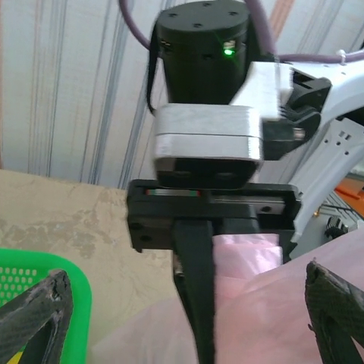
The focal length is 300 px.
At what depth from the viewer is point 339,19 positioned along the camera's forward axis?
24.52 inches

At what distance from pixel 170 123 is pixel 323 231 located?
2.681ft

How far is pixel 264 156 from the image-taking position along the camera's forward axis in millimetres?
124

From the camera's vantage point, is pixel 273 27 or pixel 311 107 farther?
pixel 273 27

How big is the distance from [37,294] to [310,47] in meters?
0.729

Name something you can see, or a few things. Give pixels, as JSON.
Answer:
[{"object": "pink film", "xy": [299, 304]}]

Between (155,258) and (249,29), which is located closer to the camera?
(249,29)

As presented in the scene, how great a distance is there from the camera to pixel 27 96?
60.6 cm

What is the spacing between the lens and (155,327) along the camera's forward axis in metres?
0.427

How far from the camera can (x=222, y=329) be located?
5.23 inches

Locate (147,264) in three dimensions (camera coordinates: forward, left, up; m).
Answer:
(0.525, 0.061, -0.146)

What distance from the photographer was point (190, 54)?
0.181m

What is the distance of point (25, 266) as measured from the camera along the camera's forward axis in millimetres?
348

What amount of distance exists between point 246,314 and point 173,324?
0.342m

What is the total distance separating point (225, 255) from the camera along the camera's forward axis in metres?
0.145

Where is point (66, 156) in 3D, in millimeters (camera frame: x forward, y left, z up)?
(691, 271, 59)

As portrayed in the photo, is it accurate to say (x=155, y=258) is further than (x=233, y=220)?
Yes

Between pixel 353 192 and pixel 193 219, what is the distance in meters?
2.329
